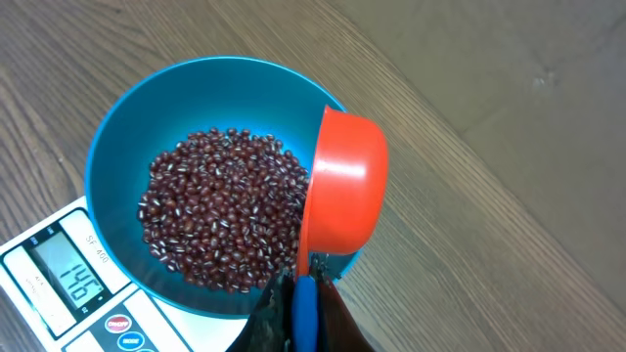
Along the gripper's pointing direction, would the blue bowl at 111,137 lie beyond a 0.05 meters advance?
yes
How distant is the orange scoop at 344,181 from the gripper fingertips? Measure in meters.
0.038 meters
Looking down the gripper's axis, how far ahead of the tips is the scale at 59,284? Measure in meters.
0.089 meters
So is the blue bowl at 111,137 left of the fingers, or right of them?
left
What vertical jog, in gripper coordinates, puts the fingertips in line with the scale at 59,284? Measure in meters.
down: 0.084 meters
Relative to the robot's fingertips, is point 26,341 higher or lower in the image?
lower
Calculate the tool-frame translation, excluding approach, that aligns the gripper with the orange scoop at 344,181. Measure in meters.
right: 0.012 meters, then up: 0.023 meters
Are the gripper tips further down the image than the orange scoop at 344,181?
yes
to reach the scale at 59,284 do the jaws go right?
no
